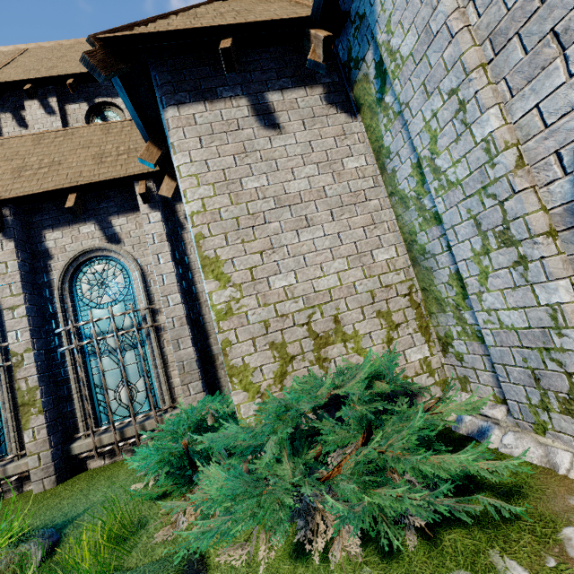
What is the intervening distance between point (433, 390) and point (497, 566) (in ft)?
7.66

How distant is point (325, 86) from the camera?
463 cm

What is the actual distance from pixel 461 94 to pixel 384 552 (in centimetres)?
392

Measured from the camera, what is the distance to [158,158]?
210 inches

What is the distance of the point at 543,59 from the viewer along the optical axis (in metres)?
2.03

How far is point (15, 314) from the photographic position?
19.2 ft

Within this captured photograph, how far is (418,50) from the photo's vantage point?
2910 millimetres

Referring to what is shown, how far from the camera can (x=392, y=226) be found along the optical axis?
4395mm

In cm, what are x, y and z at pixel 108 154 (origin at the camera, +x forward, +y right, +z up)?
(729, -452, 336)

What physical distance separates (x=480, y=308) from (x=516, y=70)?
207 centimetres

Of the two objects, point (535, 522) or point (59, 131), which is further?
point (59, 131)

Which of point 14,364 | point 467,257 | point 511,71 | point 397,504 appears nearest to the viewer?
point 397,504

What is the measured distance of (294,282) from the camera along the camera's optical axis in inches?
160

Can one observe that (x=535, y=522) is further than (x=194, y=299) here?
No

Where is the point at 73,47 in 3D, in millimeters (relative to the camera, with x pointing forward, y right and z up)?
(12906, -9579, 10748)

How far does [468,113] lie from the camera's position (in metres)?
2.56

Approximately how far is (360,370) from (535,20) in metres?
3.10

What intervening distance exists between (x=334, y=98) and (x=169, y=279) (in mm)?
4745

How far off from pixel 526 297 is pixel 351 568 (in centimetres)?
265

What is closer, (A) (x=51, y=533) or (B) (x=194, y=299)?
(A) (x=51, y=533)

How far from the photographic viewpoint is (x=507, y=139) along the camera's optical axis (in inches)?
91.5

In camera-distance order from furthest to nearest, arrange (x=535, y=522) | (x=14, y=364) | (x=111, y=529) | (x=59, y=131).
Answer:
(x=59, y=131), (x=14, y=364), (x=111, y=529), (x=535, y=522)

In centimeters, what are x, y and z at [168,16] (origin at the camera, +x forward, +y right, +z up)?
(487, -202, 459)
